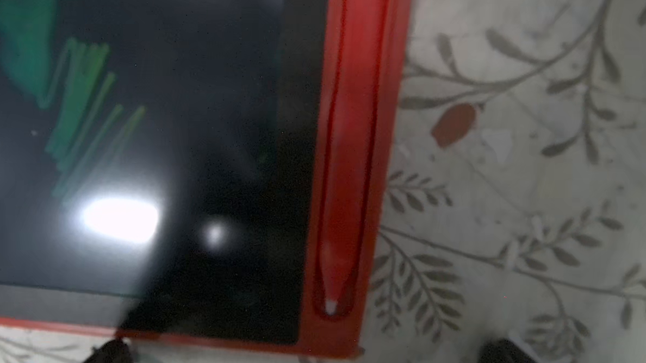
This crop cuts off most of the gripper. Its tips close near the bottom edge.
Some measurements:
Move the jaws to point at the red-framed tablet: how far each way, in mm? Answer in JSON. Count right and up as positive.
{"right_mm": -44, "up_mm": 68}
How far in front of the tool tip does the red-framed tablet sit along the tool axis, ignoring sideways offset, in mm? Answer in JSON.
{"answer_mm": 13}
